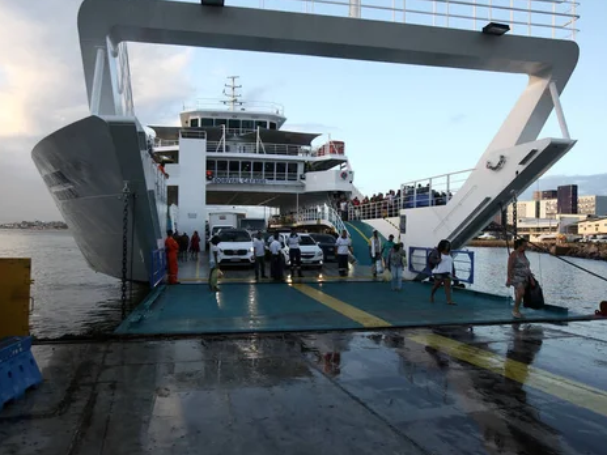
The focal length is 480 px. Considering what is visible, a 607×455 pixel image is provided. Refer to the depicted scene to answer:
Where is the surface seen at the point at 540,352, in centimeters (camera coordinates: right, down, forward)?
(323, 170, 654)

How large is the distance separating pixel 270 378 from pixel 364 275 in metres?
11.7

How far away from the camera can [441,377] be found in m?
5.32

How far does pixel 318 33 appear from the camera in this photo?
431 inches

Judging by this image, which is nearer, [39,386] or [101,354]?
[39,386]

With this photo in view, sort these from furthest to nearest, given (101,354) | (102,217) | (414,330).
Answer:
1. (102,217)
2. (414,330)
3. (101,354)

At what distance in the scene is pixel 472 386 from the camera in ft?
16.4

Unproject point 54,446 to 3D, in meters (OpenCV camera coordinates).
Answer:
(-1.81, 1.59, 3.50)

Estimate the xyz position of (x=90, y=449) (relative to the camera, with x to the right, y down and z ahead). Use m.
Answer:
(-1.53, 1.60, 3.46)

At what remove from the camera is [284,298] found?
11.1m

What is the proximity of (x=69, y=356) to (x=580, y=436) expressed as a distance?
557 centimetres

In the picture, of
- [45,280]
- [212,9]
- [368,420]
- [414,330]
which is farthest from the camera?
[45,280]

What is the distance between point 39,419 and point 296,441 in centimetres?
215

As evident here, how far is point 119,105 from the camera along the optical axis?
1130 centimetres

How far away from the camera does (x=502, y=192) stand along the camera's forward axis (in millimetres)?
11953

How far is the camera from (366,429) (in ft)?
12.7

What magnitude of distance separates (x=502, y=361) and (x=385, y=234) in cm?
1238

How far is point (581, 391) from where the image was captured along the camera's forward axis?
16.0 ft

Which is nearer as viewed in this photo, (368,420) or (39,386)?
(368,420)

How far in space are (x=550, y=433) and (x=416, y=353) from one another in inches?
103

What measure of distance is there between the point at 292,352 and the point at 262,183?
22910mm

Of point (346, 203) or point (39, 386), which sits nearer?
point (39, 386)

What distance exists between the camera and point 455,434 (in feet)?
12.4
